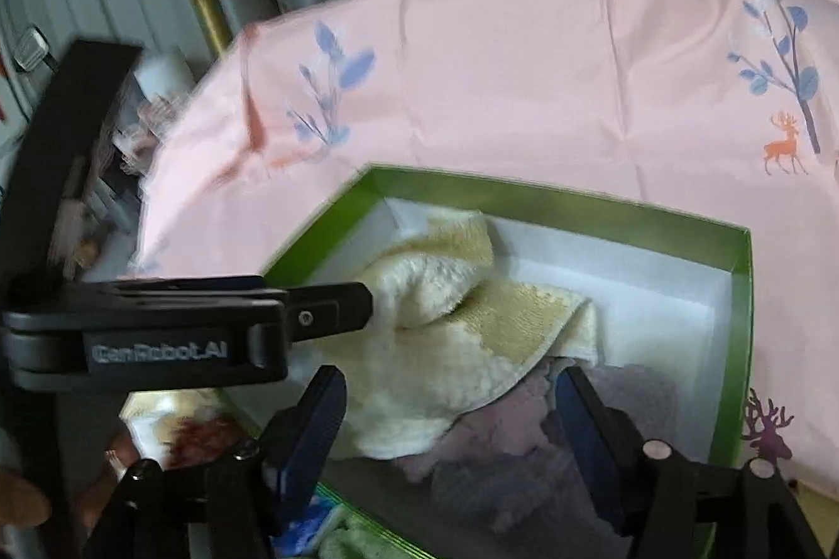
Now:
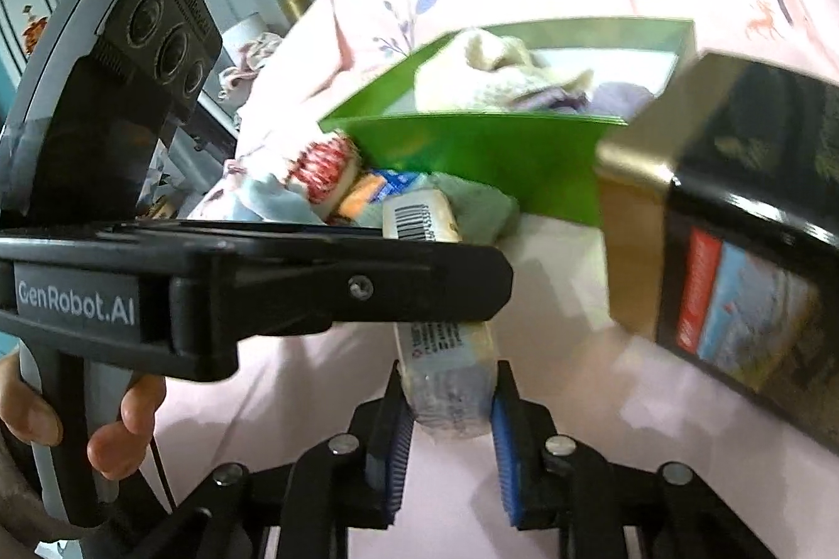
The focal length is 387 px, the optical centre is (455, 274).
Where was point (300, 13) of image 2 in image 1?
[221, 49]
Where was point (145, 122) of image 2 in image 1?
moved
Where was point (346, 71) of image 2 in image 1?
[256, 152]
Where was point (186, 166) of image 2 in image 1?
[108, 204]
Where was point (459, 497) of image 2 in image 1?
out of view
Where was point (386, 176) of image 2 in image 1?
hidden
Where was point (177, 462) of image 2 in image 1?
out of view
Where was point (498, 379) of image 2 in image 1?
out of view
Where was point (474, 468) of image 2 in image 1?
out of view
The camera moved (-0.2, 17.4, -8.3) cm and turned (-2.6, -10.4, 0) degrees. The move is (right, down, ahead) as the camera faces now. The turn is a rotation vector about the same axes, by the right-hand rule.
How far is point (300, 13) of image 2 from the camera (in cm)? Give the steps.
Same point in image 1: (221, 49)
Lens distortion: too large to triangulate
Estimated depth ~ 97.0 cm
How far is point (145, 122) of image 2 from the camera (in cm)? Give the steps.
Same point in image 1: it moved, so can't triangulate
Estimated depth ~ 8.8 cm
